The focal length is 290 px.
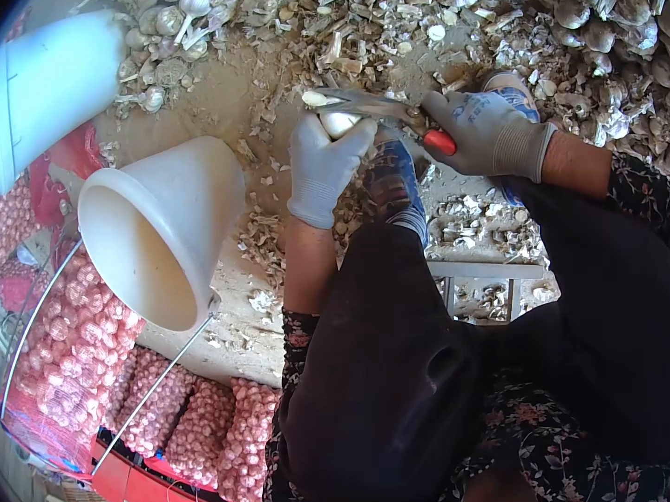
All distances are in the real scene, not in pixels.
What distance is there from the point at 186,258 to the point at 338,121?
24.5 cm

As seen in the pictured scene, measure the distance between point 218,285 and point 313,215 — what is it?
0.632m

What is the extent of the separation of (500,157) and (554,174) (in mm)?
53

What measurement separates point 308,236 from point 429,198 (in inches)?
11.39

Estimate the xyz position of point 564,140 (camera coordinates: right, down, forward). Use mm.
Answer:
(197, -104, 178)

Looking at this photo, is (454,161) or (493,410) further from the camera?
(454,161)

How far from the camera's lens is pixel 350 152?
26.1cm

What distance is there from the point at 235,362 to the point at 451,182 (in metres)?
1.129

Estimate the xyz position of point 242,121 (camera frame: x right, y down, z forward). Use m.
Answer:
(-0.174, -0.232, 0.464)

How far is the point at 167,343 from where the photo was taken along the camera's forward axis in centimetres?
125.7

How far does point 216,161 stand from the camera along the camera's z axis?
0.453m

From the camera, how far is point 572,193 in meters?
0.187

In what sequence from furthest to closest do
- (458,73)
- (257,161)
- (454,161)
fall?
(257,161)
(458,73)
(454,161)

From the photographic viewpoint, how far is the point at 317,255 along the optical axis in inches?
11.70

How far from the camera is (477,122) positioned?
220mm

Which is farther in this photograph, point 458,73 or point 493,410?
point 458,73

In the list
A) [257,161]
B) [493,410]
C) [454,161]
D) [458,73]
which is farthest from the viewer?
[257,161]

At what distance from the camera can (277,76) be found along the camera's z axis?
40.1cm

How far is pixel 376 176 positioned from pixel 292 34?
27.9 cm

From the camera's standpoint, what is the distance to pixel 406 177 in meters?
0.422

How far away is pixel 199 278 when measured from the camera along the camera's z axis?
0.365 meters

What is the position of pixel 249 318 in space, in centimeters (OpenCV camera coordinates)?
(-27.6, 20.9, 86.9)
